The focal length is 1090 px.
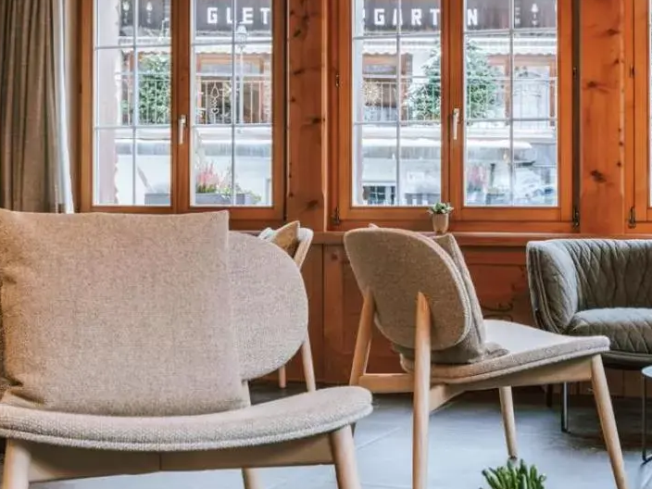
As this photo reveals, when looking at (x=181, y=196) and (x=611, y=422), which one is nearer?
(x=611, y=422)

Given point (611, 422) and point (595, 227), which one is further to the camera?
point (595, 227)

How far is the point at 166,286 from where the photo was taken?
8.12 feet

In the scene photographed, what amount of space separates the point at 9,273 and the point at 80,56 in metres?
4.56

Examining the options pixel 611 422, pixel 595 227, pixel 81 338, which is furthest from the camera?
pixel 595 227

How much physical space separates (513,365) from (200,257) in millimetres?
1159

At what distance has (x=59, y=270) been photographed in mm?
2387

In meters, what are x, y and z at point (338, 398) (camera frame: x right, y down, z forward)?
(0.03, 0.33, 2.30)

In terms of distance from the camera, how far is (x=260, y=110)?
6374mm

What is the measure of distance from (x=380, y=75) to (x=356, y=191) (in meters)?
0.67

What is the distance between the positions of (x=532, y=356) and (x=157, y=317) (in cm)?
128

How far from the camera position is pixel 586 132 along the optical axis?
5686mm

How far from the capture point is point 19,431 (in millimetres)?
1993

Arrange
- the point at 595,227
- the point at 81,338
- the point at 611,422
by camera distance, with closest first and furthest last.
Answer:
the point at 81,338
the point at 611,422
the point at 595,227

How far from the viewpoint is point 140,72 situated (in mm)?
6626

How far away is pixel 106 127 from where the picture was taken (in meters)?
6.70

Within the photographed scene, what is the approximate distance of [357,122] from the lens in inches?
244

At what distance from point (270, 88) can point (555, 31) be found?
1661mm

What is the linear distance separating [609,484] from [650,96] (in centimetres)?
272

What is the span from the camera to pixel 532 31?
5877 millimetres

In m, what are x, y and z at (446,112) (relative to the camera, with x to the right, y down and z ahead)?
(0.67, -0.73, 6.01)

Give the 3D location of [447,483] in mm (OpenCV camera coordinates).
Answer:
(416, 815, 3697)
